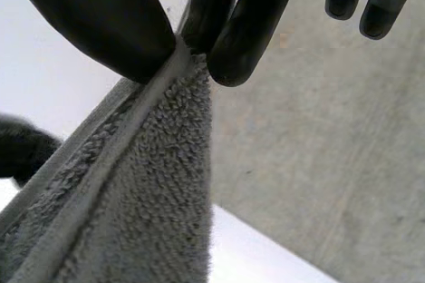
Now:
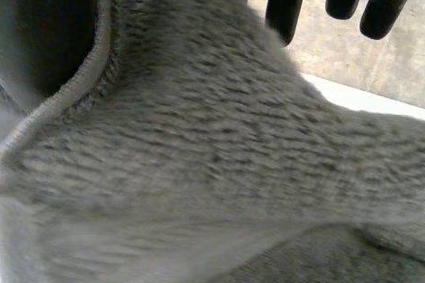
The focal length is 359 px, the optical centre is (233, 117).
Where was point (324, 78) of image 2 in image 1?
[279, 242]
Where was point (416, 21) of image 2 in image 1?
[363, 212]
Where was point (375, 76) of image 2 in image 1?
[324, 253]
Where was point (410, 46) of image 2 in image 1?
[357, 233]
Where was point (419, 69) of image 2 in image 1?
[363, 257]
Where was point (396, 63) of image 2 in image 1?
[343, 246]
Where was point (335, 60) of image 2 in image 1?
[291, 227]
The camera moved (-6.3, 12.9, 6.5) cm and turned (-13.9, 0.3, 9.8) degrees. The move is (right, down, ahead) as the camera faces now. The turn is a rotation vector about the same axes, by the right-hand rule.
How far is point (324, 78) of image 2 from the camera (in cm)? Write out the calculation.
Same point in image 1: (279, 242)
Lens distortion: small
Corrected for the turn = (279, 242) rotated by (13.9, -0.3, -9.8) degrees = (287, 142)
Shift in y = 142 - 78 = 64 px
Pixels from centre = 142 - 117 = 25 px
Depth = (focal length × move down - pixels from centre × move ahead) / shift = (359 × 12.9 - 25 × 6.5) / 64 = (4631.1 - 162.5) / 64 = 4468.6 / 64 = 69.8 cm
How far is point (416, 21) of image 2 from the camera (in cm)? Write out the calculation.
Same point in image 1: (363, 212)
Lens distortion: small
Corrected for the turn = (363, 212) rotated by (13.9, -0.3, -9.8) degrees = (364, 101)
Shift in y = 101 - 21 = 80 px
Pixels from centre = 101 - 117 = -16 px
Depth = (focal length × move down - pixels from centre × move ahead) / shift = (359 × 12.9 - (-16) × 6.5) / 80 = (4631.1 - (-104)) / 80 = 4735.1 / 80 = 59.2 cm
